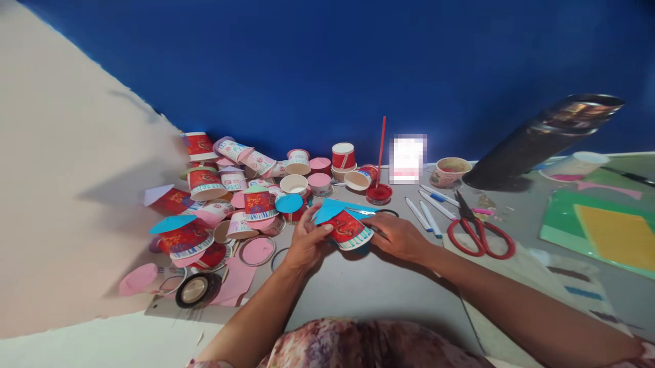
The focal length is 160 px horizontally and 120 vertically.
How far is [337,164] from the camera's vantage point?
43.3 centimetres

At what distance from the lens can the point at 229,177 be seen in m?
0.417

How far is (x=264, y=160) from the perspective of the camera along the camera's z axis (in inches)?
16.43

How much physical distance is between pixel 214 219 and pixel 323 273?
27.2 cm

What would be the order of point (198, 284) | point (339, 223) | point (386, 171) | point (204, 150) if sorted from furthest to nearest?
point (386, 171) → point (204, 150) → point (198, 284) → point (339, 223)

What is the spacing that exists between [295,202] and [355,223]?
148 mm

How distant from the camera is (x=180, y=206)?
36.3 centimetres

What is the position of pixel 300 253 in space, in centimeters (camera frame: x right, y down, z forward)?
(-3.4, 14.7, 26.4)

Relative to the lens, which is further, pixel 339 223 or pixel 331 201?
pixel 331 201

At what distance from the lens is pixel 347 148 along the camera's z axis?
0.400 m

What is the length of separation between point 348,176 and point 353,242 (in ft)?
0.739

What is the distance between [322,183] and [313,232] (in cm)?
18.8

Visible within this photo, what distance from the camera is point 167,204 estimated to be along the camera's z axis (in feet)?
1.145

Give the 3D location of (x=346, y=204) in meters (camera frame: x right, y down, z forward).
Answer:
(0.064, 0.065, 0.422)

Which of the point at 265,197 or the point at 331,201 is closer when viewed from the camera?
the point at 265,197

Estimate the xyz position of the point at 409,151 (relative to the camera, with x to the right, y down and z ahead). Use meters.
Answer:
(0.393, -0.204, 0.730)

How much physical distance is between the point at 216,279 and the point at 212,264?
0.041 meters

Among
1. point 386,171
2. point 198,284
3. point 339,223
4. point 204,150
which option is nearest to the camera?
point 339,223

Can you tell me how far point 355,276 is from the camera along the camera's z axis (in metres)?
0.318

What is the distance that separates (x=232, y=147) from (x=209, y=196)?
0.168 m

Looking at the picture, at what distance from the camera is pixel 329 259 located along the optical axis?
1.129 feet

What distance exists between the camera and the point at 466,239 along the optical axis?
12.87 inches

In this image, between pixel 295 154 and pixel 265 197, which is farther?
pixel 295 154
